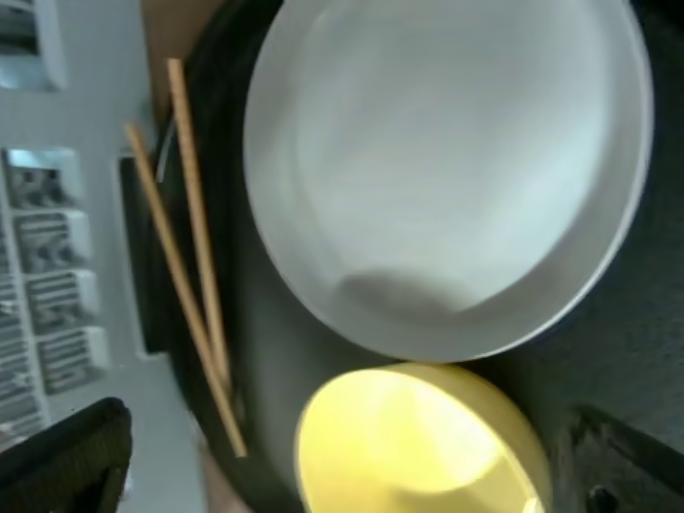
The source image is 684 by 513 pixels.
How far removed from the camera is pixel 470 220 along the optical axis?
0.203 meters

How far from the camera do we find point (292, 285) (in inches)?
9.70

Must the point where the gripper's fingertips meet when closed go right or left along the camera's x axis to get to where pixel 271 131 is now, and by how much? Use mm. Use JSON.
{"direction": "left", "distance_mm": 38}

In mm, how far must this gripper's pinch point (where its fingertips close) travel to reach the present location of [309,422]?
134

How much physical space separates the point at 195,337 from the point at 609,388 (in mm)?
245

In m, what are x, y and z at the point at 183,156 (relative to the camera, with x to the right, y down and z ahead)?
(-0.097, -0.062, 0.283)

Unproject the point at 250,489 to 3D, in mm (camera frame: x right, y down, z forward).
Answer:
(-65, 164, 325)

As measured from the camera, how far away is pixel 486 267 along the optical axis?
20.1 cm

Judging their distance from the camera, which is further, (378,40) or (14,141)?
(14,141)

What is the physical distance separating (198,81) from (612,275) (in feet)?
0.792

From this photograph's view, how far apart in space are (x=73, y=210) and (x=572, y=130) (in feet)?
0.954

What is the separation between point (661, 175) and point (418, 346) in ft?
0.386

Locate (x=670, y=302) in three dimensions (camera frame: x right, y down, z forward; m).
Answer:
(0.118, 0.017, 0.164)

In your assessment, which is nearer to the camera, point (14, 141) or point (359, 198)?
point (359, 198)

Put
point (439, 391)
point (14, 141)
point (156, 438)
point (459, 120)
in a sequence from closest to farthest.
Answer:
point (439, 391) < point (459, 120) < point (14, 141) < point (156, 438)

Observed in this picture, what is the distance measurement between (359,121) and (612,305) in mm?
138

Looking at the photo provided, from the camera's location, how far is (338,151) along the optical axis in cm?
24.0

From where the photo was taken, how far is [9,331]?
1.395 feet

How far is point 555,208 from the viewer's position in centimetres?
18.0

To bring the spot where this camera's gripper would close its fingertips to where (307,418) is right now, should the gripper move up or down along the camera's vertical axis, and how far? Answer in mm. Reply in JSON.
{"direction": "down", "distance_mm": 42}

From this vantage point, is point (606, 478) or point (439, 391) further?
point (439, 391)

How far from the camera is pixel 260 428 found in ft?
1.052

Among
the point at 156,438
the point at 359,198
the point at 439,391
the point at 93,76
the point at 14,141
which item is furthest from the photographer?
the point at 156,438

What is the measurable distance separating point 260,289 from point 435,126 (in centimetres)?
15.3

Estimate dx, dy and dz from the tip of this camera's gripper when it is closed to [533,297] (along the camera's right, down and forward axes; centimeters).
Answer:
(7.7, -1.8, 9.0)

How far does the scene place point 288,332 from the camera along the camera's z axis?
0.944 ft

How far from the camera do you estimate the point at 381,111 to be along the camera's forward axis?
8.70 inches
